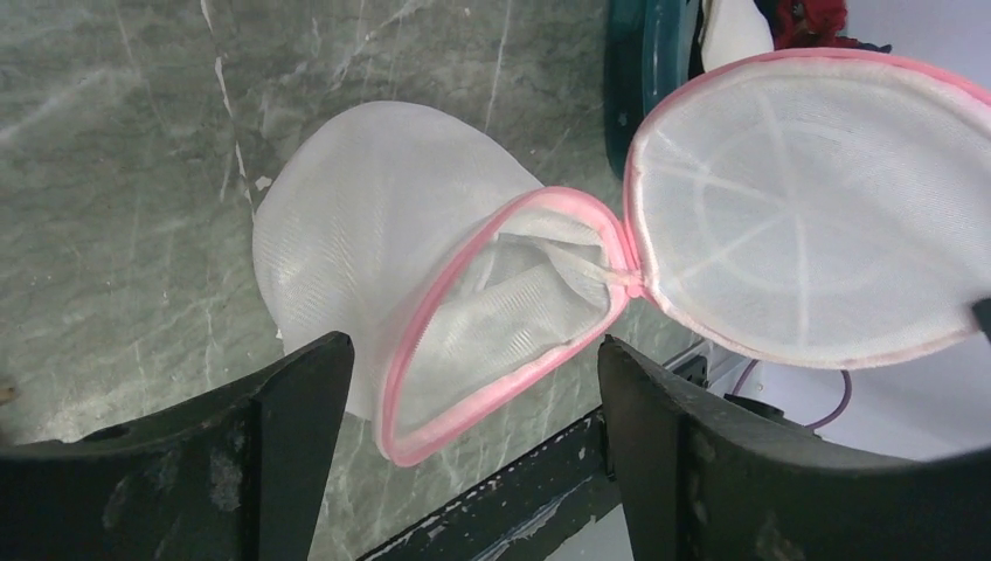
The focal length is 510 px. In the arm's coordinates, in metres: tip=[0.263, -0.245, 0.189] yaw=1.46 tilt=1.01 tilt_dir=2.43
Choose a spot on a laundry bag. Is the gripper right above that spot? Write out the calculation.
Laundry bag: at (799, 239)
Spot straight below the gripper: (310, 296)
Gap right in the picture ≈ 0.150 m
Gap up in the picture ≈ 0.031 m
Picture right, in the arm's axes = (cos(yaw), sin(yaw)) = (cos(1.46), sin(1.46)) = (0.111, 0.994)
Picture up, in the arm's axes = (-sin(yaw), cos(yaw)) = (-0.994, 0.111)
Move = gap right × picture right + gap up × picture up = 0.150 × (0.111, 0.994) + 0.031 × (-0.994, 0.111) = (-0.014, 0.153) m
Target = tip + move = (0.263, -0.245) + (-0.014, 0.153) = (0.249, -0.092) m
Length of the move = √((-0.014)² + 0.153²) = 0.154 m
Lined up (within 0.02 m)? 0.154 ≥ 0.02, so no
